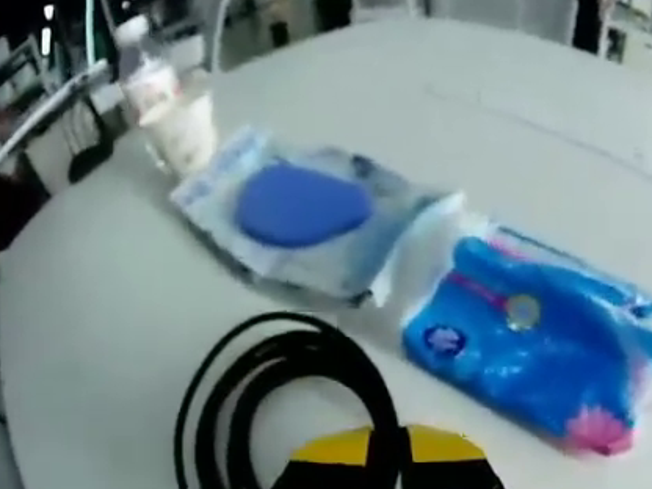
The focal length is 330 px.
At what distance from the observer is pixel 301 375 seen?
0.153 meters

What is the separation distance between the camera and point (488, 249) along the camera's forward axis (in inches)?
5.67

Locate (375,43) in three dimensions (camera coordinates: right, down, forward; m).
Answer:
(0.083, -0.415, 0.586)

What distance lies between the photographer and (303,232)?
0.209 metres

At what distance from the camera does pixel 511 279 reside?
0.462 ft

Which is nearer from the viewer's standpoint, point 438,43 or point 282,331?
point 282,331

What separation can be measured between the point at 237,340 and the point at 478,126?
0.286 metres

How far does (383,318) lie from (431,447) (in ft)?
0.306

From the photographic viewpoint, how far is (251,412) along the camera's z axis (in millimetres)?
140

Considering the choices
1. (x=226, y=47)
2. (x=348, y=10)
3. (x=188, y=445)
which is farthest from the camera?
(x=226, y=47)

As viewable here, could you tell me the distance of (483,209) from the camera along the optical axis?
211 mm

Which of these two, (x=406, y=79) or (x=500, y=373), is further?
(x=406, y=79)

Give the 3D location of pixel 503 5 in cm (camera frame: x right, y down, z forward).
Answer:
(46.4, -71.5, 67.0)

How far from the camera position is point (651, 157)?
226 millimetres

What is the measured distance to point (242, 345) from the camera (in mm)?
175

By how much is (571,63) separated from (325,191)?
0.614 m

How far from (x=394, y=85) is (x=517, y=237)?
0.949 feet

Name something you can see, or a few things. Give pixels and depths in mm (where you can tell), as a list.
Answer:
- tissue pack (543, 339): 130 mm
- cable coil (262, 397)
